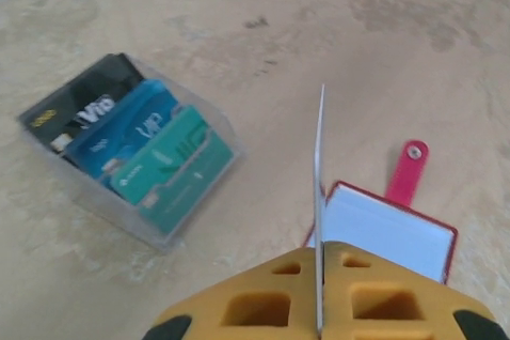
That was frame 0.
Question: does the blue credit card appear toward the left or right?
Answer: Left

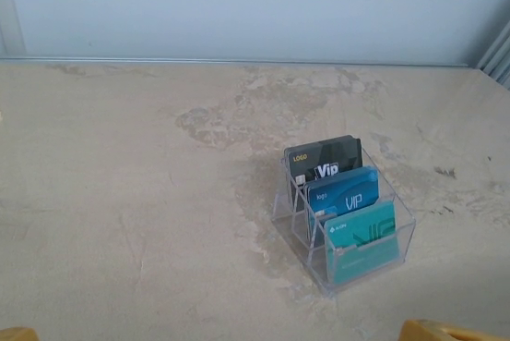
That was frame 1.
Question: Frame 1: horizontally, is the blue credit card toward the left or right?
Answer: Right

